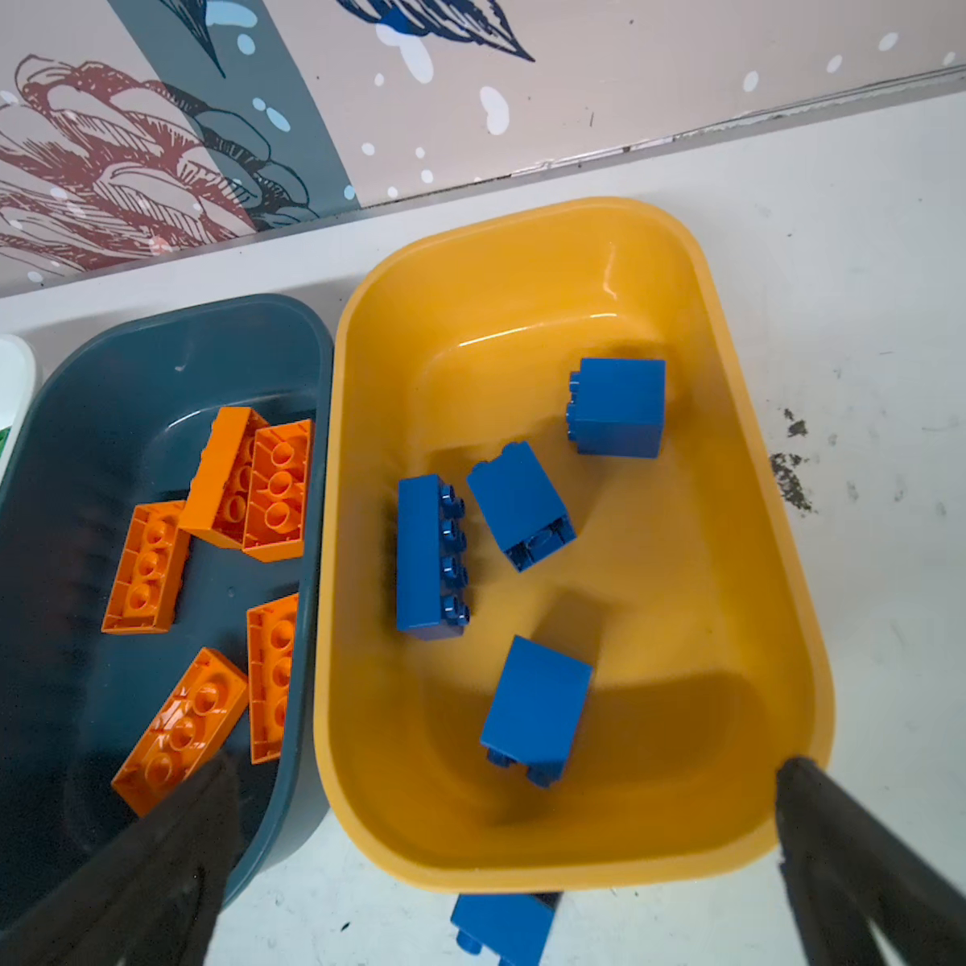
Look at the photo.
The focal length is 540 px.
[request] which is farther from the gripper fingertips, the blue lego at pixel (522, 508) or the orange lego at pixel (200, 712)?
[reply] orange lego
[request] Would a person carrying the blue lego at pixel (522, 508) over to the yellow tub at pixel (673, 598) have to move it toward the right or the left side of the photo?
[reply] right
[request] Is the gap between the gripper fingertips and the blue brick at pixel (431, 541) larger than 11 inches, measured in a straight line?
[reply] nope
